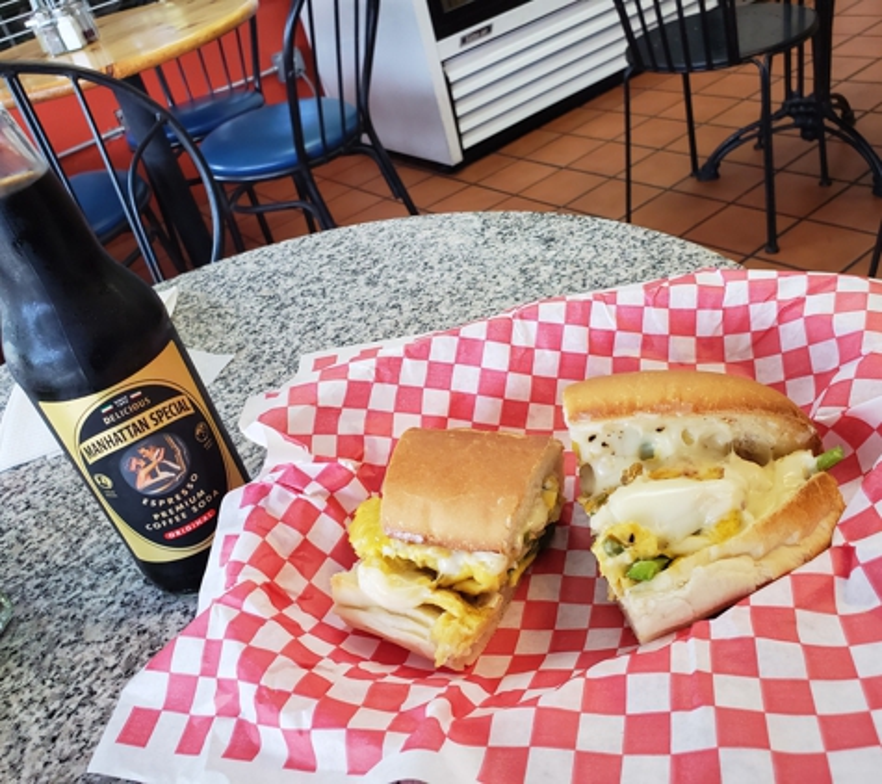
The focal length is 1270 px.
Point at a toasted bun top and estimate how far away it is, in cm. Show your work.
Pixel: (676, 424)
Edges: (569, 428), (808, 418)
Apparent span = √((808 - 569)² + (428 - 418)²) = 239 px
Real span ≈ 9.7 cm
Depth = focal length × real span / apparent span = 1270 × 9.7 / 239 = 51.5 cm
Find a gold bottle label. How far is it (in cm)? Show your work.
Pixel: (151, 457)
Edges: (116, 385), (197, 550)
Apparent span = √((197 - 116)² + (550 - 385)²) = 184 px
Real span ≈ 7.0 cm
Depth = focal length × real span / apparent span = 1270 × 7.0 / 184 = 48.3 cm
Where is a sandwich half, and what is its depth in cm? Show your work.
Pixel: (697, 489)
Edges: (563, 404), (808, 560)
Apparent span = √((808 - 563)² + (560 - 404)²) = 290 px
Real span ≈ 11.3 cm
Depth = focal length × real span / apparent span = 1270 × 11.3 / 290 = 49.5 cm
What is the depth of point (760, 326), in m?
0.568
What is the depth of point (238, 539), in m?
0.505
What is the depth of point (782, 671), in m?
0.419
